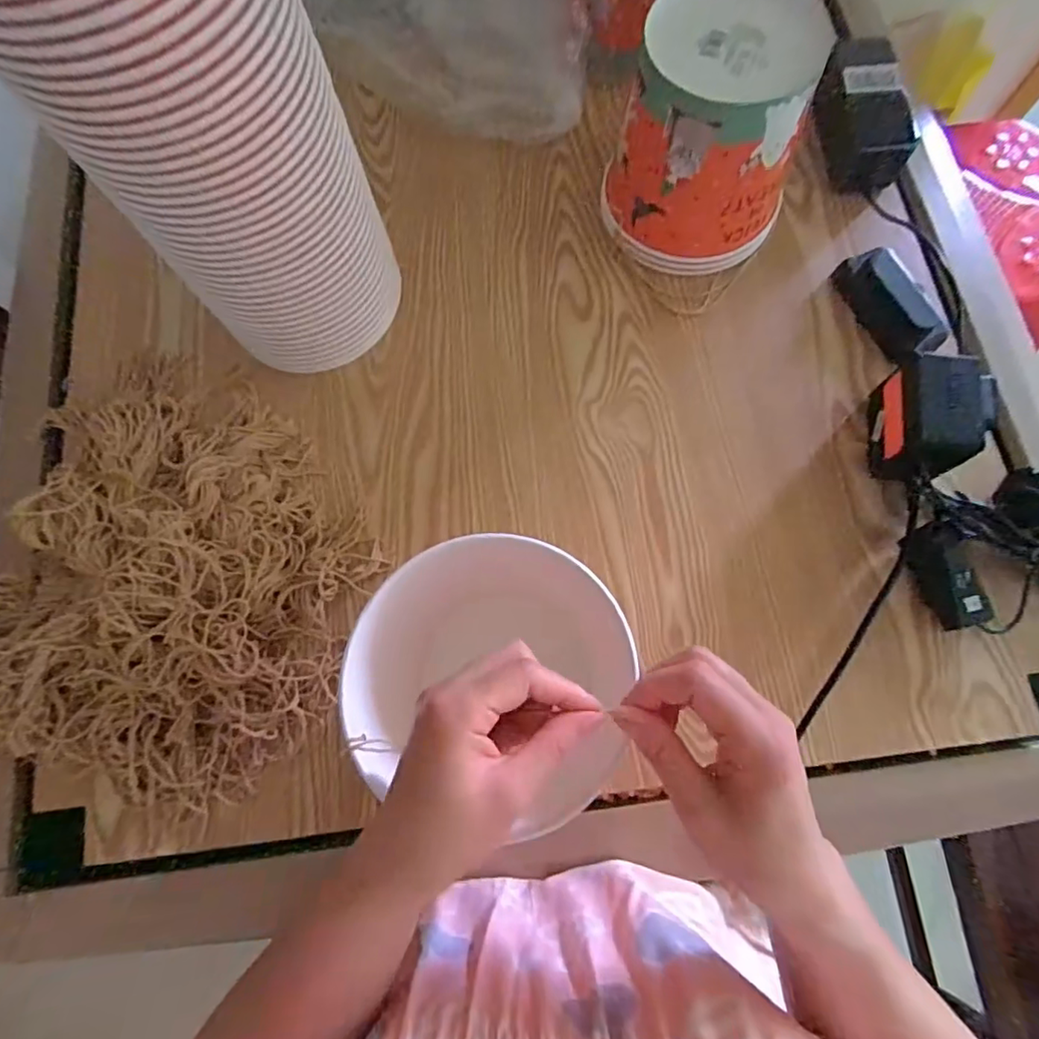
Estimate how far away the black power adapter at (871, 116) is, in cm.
53.6
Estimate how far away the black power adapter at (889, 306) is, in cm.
49.8
